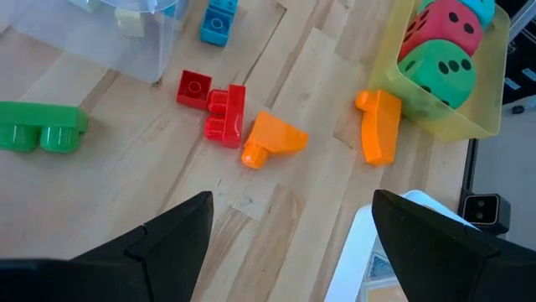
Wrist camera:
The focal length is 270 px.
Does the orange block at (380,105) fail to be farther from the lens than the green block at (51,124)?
no
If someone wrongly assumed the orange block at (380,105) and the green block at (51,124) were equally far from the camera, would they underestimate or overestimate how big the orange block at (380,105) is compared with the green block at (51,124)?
underestimate
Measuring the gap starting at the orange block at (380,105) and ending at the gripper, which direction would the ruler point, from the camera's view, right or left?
left
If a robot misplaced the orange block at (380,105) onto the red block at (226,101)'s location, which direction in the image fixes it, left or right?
right
